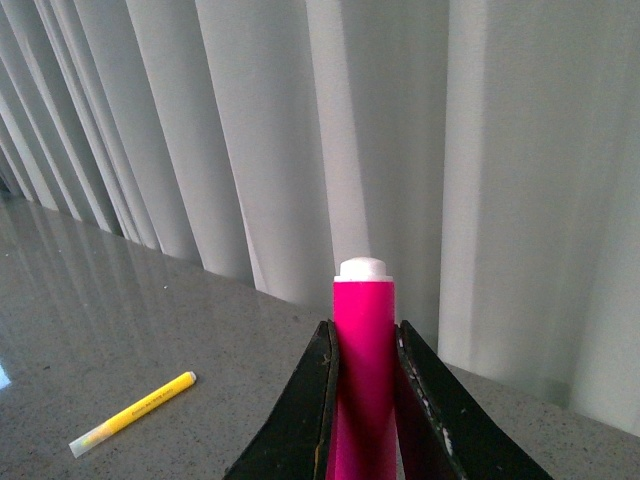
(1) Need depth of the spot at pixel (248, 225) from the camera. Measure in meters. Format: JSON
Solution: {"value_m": 0.568}
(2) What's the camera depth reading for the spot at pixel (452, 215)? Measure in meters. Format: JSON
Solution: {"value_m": 0.363}
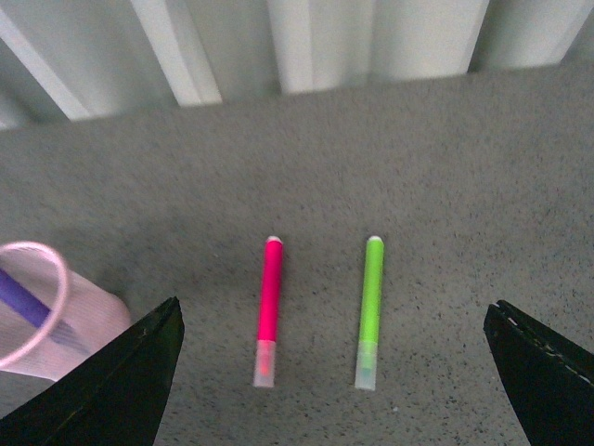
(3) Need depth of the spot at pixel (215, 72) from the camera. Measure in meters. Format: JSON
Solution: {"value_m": 0.453}
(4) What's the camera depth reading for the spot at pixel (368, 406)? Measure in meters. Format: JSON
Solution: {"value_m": 0.284}
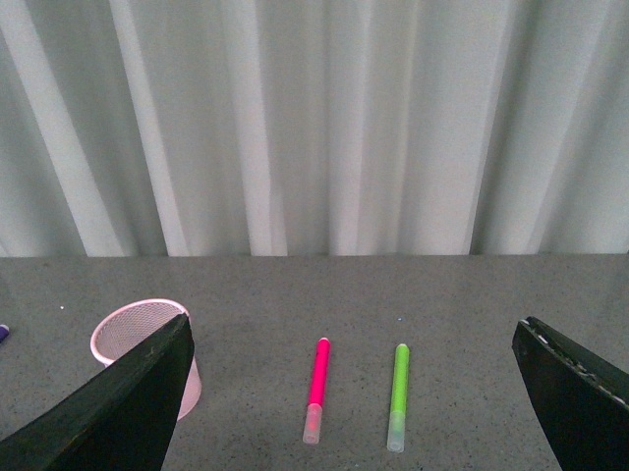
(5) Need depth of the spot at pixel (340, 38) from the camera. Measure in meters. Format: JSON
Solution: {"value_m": 0.518}
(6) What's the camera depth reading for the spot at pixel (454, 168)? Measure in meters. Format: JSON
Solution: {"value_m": 0.595}
